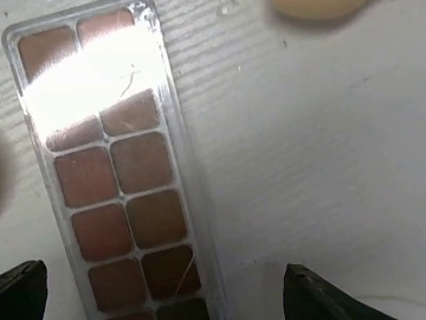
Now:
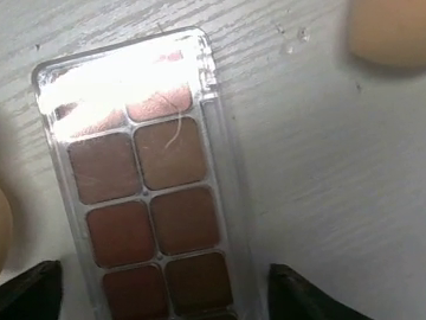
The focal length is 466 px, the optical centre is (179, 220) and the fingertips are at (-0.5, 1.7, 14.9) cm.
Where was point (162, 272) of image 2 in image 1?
[124, 210]
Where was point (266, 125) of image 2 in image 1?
[208, 78]
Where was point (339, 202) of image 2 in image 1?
[275, 143]
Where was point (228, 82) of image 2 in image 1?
[174, 41]
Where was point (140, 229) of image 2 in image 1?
[103, 174]
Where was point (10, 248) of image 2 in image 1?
out of view
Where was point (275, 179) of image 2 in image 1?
[218, 125]
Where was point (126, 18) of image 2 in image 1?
out of view
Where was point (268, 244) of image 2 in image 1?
[214, 183]
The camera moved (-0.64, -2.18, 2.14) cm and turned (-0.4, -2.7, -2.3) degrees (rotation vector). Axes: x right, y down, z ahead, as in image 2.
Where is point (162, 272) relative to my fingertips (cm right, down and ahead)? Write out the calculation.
Same point in image 1: (124, 210)
Lens distortion: small
Corrected for the turn = (124, 210) rotated by (0.4, 2.7, 2.3) degrees = (147, 205)
Parallax in y = 205 − 272 = -67 px
Pixels from centre = 205 − 220 = -15 px
Depth = (focal length × move down − pixels from centre × move ahead) ÷ parallax = (466 × (-2.18) − (-15) × 2.14) ÷ (-67) = (-1015.88 − (-32.1)) ÷ (-67) = -983.78 ÷ (-67) = 14.7 cm
Right of the camera = (x − centre x) × depth ÷ focal length = (162 − 179) × 14.7 ÷ 466 = -0.5 cm
Down from the camera = (y − centre y) × depth ÷ focal length = (272 − 220) × 14.7 ÷ 466 = 1.6 cm
Offset = (right, down, depth) − fingertips = (-0.5, 1.6, 14.7) − (-0.5, 1.7, 14.9) = (0.0, -0.1, -0.2) cm
Would closing now pinch that exact spot? yes
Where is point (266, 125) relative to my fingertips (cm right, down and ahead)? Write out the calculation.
Same point in image 1: (208, 78)
Lens distortion: small
Corrected for the turn = (208, 78) rotated by (0.4, 2.7, 2.3) degrees = (236, 76)
Parallax in y = 76 − 125 = -49 px
Pixels from centre = 76 − 220 = -144 px
Depth = (focal length × move down − pixels from centre × move ahead) ÷ parallax = (466 × (-2.18) − (-144) × 2.14) ÷ (-49) = (-1015.88 − (-308.16)) ÷ (-49) = -707.72 ÷ (-49) = 14.4 cm
Right of the camera = (x − centre x) × depth ÷ focal length = (266 − 179) × 14.4 ÷ 466 = 2.7 cm
Down from the camera = (y − centre y) × depth ÷ focal length = (125 − 220) × 14.4 ÷ 466 = -2.9 cm
Offset = (right, down, depth) − fingertips = (2.7, -2.9, 14.4) − (-0.5, 1.7, 14.9) = (3.2, -4.6, -0.5) cm
Would closing now pinch that exact spot? no
